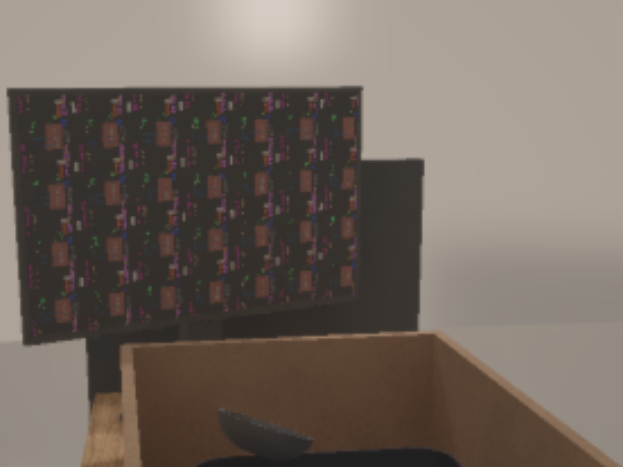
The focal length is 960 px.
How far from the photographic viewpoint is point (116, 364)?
147.7 cm

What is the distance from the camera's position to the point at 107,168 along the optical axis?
1.224 m

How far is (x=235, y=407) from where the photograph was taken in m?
1.160

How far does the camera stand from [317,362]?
3.847ft

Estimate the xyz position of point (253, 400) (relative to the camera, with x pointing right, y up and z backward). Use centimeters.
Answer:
(-7.1, -20.5, -116.4)

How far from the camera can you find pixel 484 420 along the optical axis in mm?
1038

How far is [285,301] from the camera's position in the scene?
4.584 feet

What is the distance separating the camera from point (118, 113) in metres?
1.223

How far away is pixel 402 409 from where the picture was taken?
47.44 inches

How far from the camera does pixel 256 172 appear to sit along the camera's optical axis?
134.3 cm
